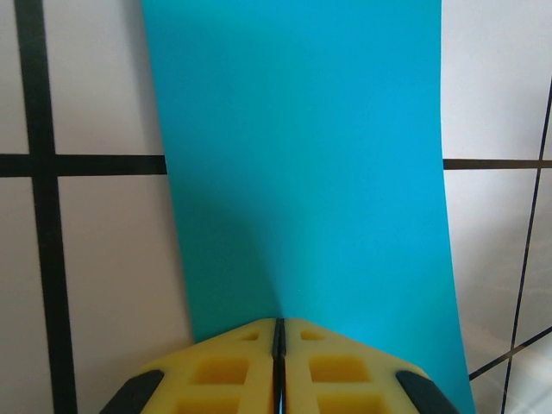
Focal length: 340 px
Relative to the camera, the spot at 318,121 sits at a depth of 9.1cm.
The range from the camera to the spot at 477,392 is 16.7cm.
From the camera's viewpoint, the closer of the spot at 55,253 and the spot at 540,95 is the spot at 55,253.
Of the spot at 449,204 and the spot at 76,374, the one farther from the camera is the spot at 449,204.
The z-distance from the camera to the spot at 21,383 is 6.4cm.
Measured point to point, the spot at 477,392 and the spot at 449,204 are 10.6cm apart.
